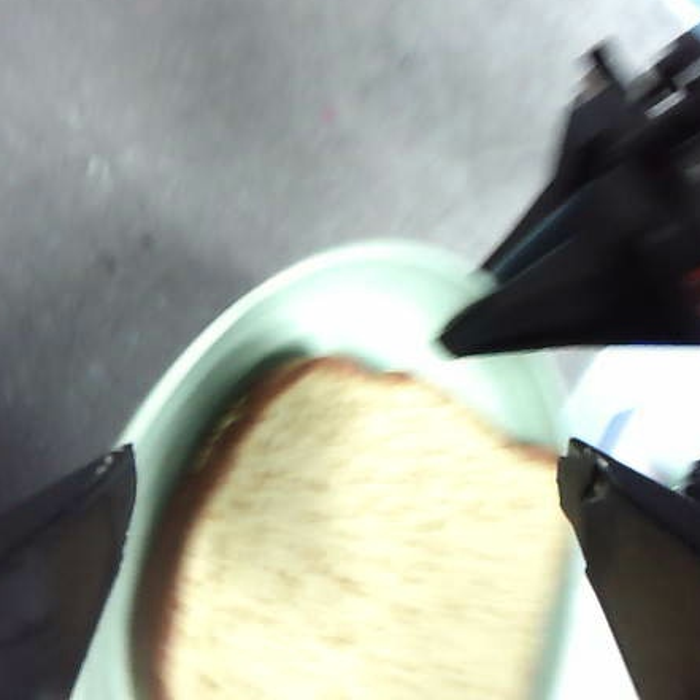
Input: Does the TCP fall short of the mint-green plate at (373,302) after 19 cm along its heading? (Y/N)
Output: N
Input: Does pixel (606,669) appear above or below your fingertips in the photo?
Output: Pixel (606,669) appears below the fingertips in the photo.
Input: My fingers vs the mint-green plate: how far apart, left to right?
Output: Estimate: 0.6 cm to the right.
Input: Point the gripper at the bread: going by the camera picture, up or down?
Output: It's down.
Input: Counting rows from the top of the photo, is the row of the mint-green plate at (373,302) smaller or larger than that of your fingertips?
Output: The row number is smaller for the mint-green plate at (373,302).
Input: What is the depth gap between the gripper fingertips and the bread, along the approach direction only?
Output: Still 3.3 cm.
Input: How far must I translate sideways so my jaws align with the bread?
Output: Looks like 0.3 cm to the right.
